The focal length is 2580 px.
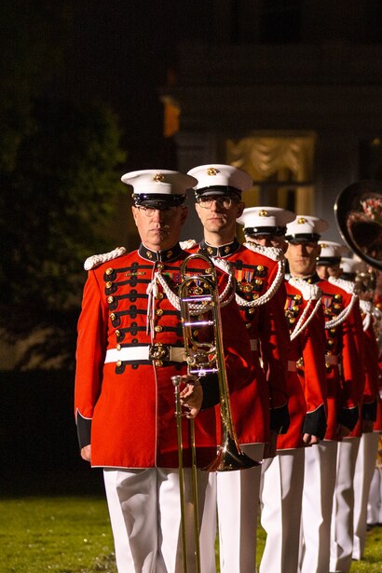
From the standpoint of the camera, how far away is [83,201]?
58.9 m

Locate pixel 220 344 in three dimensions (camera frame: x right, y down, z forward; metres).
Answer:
(0.13, 0.26, 11.54)

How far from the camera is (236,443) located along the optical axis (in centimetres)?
1159

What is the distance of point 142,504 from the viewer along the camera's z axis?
37.8 ft

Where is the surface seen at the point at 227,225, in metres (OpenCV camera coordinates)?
(0.19, -0.31, 13.26)

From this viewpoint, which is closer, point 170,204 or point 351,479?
point 170,204

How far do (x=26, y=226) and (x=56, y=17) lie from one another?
32.2 feet

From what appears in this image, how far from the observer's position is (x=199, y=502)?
39.3 ft

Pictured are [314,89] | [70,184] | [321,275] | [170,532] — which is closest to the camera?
[170,532]

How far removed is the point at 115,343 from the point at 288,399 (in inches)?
97.7

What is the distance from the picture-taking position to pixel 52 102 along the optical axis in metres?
56.7

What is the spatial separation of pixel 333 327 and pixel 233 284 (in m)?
5.25

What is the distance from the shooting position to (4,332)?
161 feet

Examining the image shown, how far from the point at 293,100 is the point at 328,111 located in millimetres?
661

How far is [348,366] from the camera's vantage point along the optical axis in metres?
17.2

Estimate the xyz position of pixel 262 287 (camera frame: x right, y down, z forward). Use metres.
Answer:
(0.36, 0.00, 13.13)

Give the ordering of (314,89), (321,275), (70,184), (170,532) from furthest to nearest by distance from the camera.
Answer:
(70,184) > (314,89) > (321,275) > (170,532)

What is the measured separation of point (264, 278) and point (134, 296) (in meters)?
1.65

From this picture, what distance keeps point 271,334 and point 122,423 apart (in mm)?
1917

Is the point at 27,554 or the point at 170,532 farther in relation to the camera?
the point at 27,554

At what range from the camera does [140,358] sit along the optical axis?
11.6m

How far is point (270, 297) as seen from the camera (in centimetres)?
1311

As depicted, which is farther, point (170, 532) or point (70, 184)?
point (70, 184)
